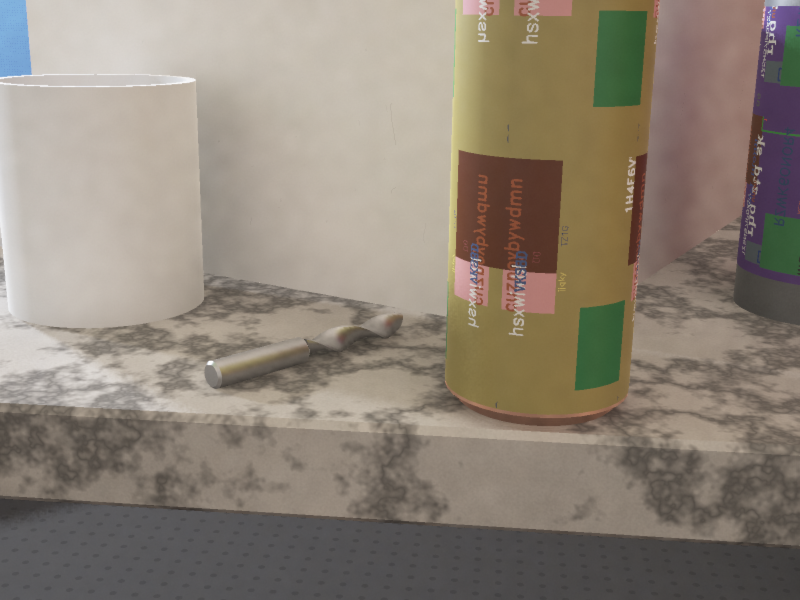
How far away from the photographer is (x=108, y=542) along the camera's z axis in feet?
6.067

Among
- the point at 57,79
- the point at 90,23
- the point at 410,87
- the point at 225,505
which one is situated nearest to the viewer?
the point at 225,505

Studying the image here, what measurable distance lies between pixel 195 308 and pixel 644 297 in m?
0.176

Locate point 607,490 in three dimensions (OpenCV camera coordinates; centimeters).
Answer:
(5.6, 5.1, 27.4)

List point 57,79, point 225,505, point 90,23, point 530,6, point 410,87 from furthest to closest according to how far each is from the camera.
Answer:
point 90,23
point 57,79
point 410,87
point 225,505
point 530,6

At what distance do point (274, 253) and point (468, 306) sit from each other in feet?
0.506

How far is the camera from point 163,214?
0.359m

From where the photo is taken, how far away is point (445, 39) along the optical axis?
352mm

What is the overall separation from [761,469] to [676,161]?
0.688 feet

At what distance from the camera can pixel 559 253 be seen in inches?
10.25

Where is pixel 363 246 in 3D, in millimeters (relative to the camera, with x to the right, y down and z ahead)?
(-14, -20, 389)

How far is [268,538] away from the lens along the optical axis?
1871 mm

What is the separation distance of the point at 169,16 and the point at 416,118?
0.121m

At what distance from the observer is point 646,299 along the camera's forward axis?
403mm

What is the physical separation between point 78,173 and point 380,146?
0.107 meters

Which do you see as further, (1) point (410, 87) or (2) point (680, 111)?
(2) point (680, 111)

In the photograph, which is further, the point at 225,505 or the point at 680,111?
the point at 680,111

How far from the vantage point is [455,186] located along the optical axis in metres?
0.276

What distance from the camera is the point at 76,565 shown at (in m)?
1.771

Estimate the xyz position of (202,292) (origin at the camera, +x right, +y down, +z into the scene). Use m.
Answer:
(-0.076, -0.003, 0.391)

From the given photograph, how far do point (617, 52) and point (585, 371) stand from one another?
83 mm

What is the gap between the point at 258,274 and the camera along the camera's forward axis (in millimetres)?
419

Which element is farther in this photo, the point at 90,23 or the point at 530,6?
the point at 90,23
